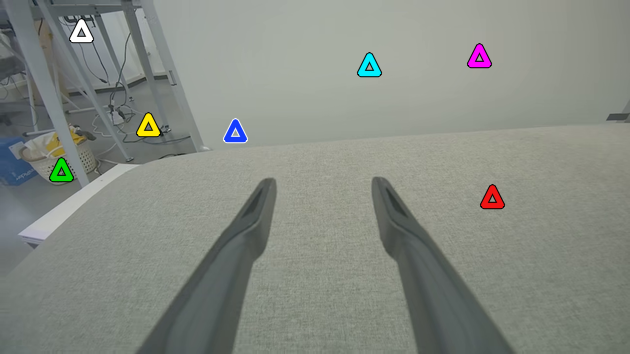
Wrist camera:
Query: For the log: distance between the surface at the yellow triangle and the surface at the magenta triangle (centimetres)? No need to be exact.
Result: 190 centimetres.
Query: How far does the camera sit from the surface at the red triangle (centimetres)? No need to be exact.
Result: 26 centimetres.
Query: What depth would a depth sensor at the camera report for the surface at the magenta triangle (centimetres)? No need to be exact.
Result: 54 centimetres.
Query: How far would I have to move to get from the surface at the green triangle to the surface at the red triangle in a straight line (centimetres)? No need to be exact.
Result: 161 centimetres.
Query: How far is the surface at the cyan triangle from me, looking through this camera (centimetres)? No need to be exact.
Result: 56 centimetres.
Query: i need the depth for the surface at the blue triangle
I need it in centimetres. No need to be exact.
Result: 68 centimetres.
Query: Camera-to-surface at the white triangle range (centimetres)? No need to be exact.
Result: 188 centimetres.
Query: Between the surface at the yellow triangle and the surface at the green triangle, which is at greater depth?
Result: The surface at the yellow triangle.
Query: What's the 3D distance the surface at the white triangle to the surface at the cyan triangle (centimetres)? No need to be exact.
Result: 262 centimetres.
